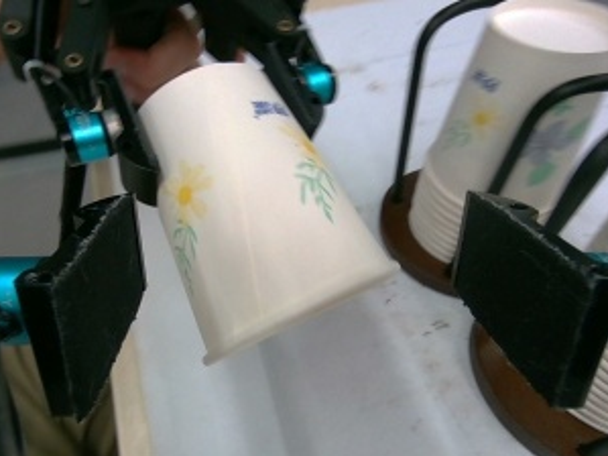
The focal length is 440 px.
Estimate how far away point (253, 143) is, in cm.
12.8
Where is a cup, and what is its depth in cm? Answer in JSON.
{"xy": [277, 251], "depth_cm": 11.5}
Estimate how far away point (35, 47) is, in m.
0.143
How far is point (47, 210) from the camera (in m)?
1.290
